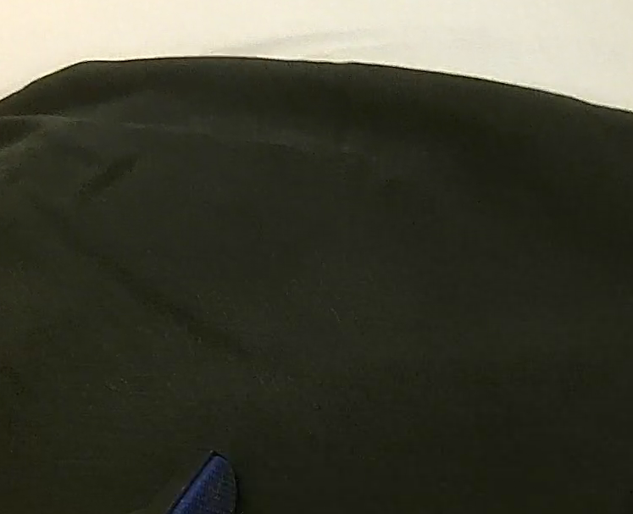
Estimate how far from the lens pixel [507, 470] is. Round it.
12 cm
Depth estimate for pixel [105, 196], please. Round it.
18 cm
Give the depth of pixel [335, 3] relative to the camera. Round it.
31 cm
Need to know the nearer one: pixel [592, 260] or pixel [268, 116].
pixel [592, 260]
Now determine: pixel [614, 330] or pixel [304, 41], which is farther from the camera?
pixel [304, 41]
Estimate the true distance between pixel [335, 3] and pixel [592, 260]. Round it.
24 cm
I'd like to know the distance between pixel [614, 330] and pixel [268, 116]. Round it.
15 cm
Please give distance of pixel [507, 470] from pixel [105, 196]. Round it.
16 cm
